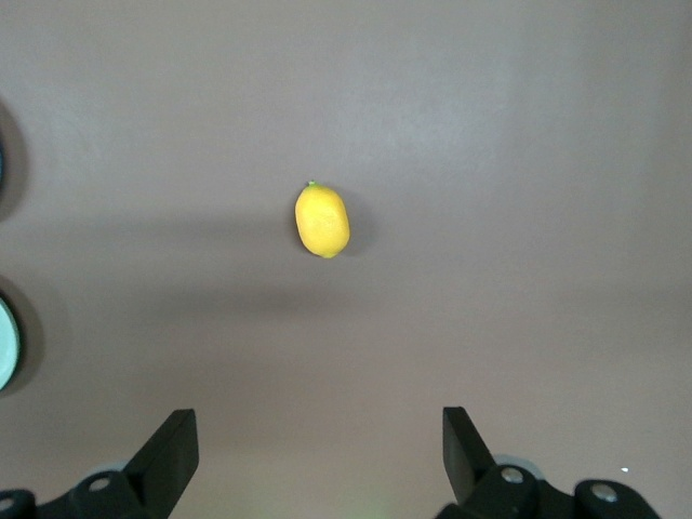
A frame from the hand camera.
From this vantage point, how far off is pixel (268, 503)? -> Roughly 61.4 cm.
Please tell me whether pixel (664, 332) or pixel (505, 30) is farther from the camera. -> Pixel (664, 332).
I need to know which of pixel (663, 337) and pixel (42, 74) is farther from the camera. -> Pixel (663, 337).
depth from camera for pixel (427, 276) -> Roughly 53.8 cm.
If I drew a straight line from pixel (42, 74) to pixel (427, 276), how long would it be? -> Roughly 51.9 cm.
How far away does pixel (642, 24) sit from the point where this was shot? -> Roughly 47.2 cm.
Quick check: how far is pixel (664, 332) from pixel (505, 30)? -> Roughly 44.3 cm.
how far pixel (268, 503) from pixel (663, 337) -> Roughly 60.2 cm.
